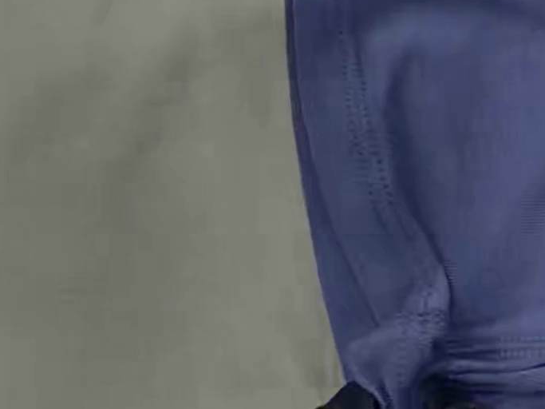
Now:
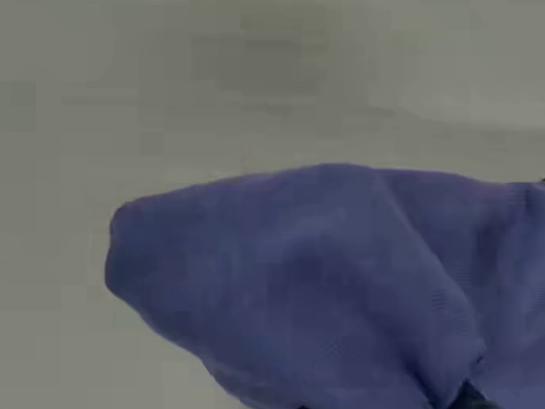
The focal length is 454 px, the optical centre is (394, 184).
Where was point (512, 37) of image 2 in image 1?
out of view
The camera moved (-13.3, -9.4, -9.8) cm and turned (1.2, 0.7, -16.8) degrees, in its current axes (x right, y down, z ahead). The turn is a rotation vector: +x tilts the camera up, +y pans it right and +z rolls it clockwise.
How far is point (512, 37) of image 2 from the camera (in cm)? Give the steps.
Same point in image 1: out of view, so can't triangulate
Depth ≈ 26.8 cm
